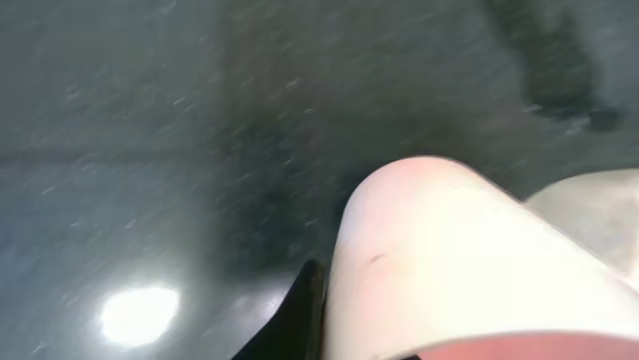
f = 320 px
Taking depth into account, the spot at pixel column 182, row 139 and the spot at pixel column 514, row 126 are 146 mm apart.
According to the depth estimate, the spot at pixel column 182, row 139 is 120 mm from the camera.
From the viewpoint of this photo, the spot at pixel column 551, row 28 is 149 mm away.
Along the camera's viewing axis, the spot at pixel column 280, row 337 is 63 mm out.
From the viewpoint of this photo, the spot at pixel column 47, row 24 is 108 mm away.
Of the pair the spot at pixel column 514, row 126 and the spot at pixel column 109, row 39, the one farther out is the spot at pixel column 514, row 126.
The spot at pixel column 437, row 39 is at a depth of 138 mm.
